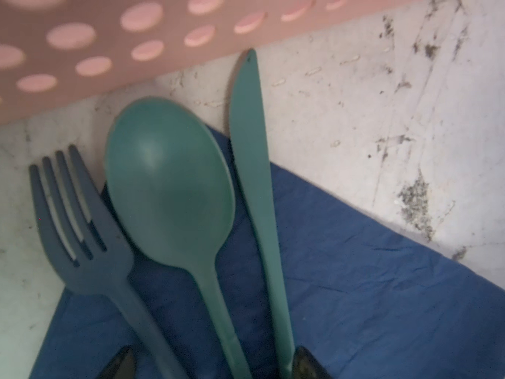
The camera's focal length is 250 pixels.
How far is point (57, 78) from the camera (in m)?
0.065
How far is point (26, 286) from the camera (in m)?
0.091
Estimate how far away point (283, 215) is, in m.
0.101
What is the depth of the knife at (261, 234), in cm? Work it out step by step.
Physical span ~ 10.9 cm
Edges: (239, 67), (278, 362)
Apparent span = sqrt((278 - 239)**2 + (362 - 67)**2) = 298 px
Distance from the camera = focal length * physical span / apparent span = 250 * 10.9 / 298 = 9.1 cm
